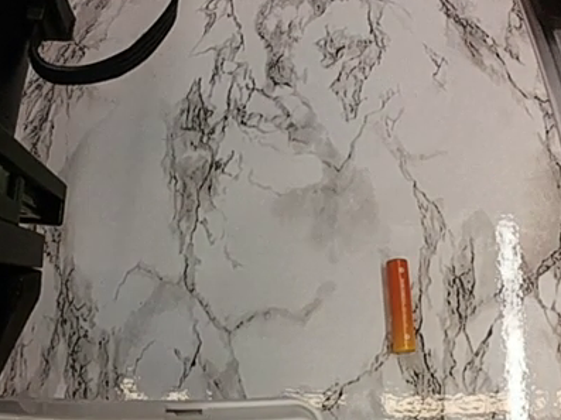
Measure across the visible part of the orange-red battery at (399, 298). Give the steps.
Real size ~ 4.3 cm
Endpoints: (397, 259), (404, 352)
Size in the image = sqrt((404 - 397)**2 + (352 - 259)**2) = 93 px
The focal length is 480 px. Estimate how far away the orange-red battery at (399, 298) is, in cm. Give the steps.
Distance from the camera = focal length * real size / size in the image = 480 * 4.3 / 93 = 22.2 cm
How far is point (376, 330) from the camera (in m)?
0.214
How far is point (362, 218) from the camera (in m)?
0.234
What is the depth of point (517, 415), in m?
0.187
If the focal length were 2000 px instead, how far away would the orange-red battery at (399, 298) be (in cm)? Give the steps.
Distance from the camera = focal length * real size / size in the image = 2000 * 4.3 / 93 = 92.5 cm
